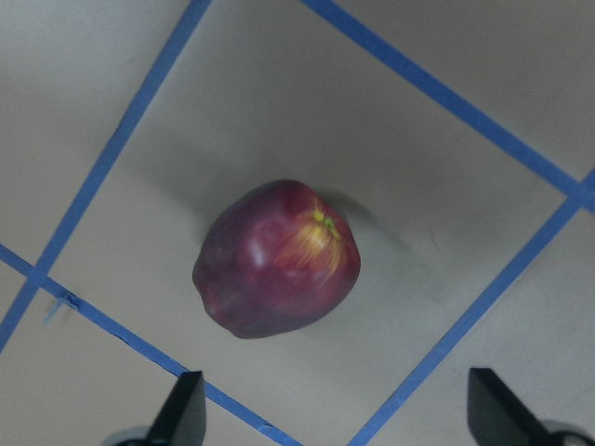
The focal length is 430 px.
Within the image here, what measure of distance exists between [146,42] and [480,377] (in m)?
0.232

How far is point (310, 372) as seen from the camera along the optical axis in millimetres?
277

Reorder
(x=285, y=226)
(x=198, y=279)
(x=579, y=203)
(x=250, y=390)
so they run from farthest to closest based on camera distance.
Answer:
(x=250, y=390)
(x=579, y=203)
(x=198, y=279)
(x=285, y=226)

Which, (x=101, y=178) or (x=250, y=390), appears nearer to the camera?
(x=101, y=178)

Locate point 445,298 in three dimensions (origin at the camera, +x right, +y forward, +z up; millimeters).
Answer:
(88, 261, -45)

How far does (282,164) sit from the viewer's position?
0.250 m

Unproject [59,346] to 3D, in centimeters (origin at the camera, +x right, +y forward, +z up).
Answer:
(-15.9, 28.4, -8.0)

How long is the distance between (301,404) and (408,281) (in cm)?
10.8

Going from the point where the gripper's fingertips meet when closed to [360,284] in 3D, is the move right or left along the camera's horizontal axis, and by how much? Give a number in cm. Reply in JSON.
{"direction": "right", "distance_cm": 2.4}

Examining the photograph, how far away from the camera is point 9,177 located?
0.261 metres

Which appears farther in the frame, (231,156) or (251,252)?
(231,156)

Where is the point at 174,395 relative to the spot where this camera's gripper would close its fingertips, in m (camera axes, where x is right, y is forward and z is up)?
(-0.050, -0.032, 0.007)

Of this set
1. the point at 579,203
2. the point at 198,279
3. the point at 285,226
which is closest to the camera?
the point at 285,226

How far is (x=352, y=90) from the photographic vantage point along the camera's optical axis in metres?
0.239

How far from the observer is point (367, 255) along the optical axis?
0.848 feet

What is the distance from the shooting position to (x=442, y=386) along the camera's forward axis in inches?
10.78

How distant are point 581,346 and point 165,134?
28.1cm

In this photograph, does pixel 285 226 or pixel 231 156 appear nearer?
pixel 285 226

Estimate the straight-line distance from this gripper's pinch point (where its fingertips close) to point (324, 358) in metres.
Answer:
0.117

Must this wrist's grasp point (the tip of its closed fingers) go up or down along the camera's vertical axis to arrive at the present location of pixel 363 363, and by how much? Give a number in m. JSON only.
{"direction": "down", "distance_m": 0.031}

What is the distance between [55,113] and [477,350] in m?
0.291

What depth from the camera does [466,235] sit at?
0.252 metres

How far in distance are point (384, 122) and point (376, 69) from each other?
0.094ft

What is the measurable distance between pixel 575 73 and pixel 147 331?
291 millimetres

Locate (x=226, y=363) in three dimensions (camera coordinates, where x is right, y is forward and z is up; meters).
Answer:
(-0.048, 0.279, -0.090)

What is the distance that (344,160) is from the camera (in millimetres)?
247

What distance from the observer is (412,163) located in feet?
0.805
